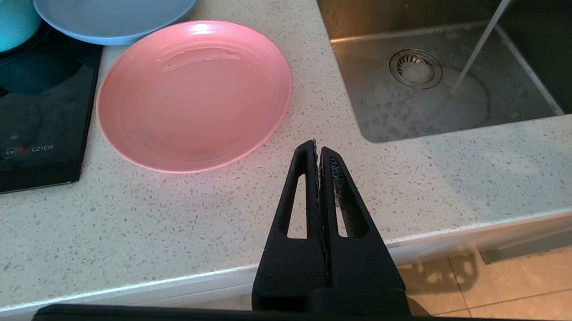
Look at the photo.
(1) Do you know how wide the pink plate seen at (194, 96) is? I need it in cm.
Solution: 20.1 cm
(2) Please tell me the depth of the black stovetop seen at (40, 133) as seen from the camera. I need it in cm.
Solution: 30.6 cm
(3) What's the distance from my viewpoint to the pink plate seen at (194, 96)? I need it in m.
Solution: 0.339 m
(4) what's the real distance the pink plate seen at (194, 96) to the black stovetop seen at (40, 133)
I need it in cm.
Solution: 16.5 cm
